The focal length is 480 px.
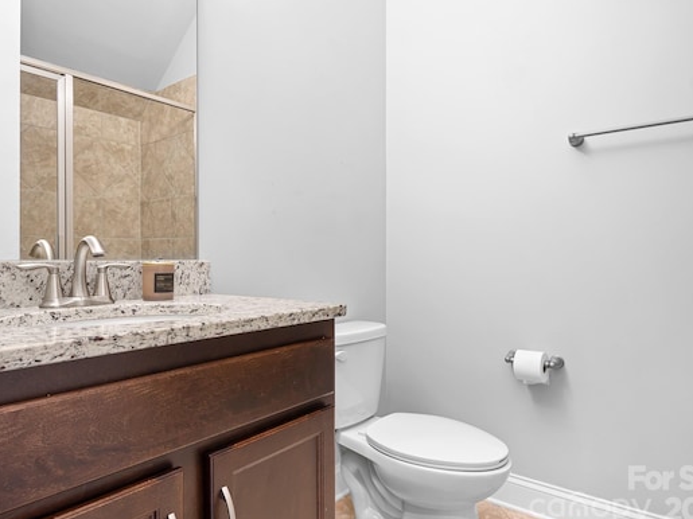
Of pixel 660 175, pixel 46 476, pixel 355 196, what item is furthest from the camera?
pixel 355 196

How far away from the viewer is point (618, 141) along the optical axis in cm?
171

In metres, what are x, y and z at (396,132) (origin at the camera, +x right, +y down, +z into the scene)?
(0.23, -0.60, 2.26)

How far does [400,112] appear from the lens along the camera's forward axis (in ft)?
7.37

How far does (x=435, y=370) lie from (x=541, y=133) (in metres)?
1.07

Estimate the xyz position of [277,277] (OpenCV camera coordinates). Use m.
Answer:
(-0.24, 0.06, 1.70)

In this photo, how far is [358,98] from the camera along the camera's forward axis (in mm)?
2100

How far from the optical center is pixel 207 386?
0.78 metres

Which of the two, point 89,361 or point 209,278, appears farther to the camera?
point 209,278

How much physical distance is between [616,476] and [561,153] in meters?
1.17

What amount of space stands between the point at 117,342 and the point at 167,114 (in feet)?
2.97

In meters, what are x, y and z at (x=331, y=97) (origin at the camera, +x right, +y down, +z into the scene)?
(-0.06, -0.66, 1.94)

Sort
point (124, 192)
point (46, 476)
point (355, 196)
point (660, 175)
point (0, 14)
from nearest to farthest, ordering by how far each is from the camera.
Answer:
1. point (46, 476)
2. point (0, 14)
3. point (124, 192)
4. point (660, 175)
5. point (355, 196)

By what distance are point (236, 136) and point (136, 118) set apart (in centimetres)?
33

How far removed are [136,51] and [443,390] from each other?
1.72 metres

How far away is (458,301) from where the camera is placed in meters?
2.06

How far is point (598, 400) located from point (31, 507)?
1745 mm

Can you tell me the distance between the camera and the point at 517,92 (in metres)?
1.92

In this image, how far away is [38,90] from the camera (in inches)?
43.4

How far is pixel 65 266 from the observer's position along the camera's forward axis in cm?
112

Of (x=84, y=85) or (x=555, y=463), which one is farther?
(x=555, y=463)

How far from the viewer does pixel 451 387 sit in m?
2.08

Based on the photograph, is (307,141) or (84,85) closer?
(84,85)
